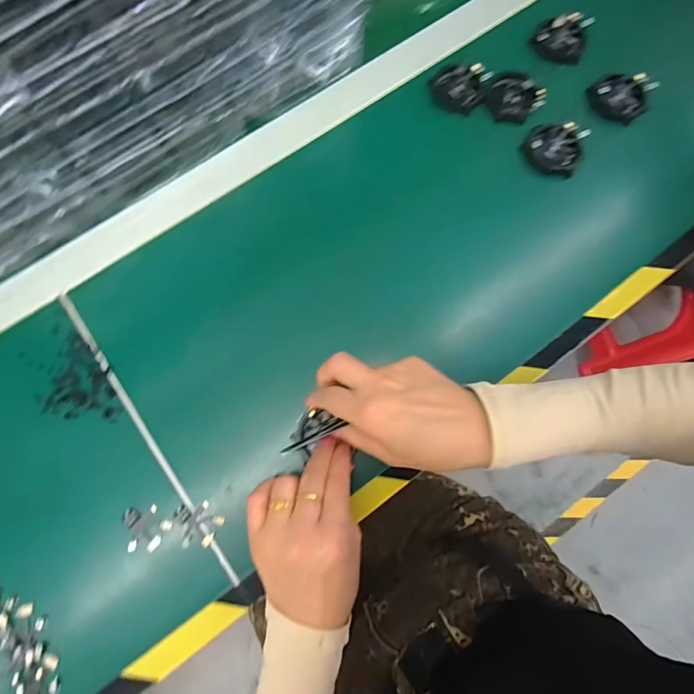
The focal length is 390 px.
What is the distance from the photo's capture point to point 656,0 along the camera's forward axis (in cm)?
51.5

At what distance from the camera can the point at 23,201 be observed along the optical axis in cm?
31.7

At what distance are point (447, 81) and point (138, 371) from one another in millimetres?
436

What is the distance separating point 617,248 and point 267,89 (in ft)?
2.138

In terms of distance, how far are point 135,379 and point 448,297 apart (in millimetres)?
779

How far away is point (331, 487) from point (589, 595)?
35.7 centimetres

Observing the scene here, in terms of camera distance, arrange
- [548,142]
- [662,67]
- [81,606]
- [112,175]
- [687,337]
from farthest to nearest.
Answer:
1. [687,337]
2. [662,67]
3. [548,142]
4. [112,175]
5. [81,606]

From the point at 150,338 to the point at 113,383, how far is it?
0.385ft

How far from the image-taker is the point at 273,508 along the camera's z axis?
0.264m

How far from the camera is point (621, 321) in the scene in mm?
1138

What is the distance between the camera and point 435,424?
0.249 metres

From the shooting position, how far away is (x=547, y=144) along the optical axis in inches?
15.01

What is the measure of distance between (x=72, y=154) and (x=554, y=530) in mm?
1204

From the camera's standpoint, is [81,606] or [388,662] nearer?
[81,606]

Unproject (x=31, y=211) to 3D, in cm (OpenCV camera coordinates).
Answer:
(-26.1, -11.2, 32.5)

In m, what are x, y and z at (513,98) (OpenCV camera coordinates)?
(0.167, -0.250, 0.394)

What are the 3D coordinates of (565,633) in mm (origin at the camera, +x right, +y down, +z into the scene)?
(188, 247, 338)

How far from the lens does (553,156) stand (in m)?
0.377

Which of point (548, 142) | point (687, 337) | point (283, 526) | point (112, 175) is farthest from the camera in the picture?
point (687, 337)

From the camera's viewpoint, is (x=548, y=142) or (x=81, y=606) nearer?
(x=81, y=606)

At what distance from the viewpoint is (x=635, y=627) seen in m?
0.966

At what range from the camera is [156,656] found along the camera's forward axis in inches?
11.08
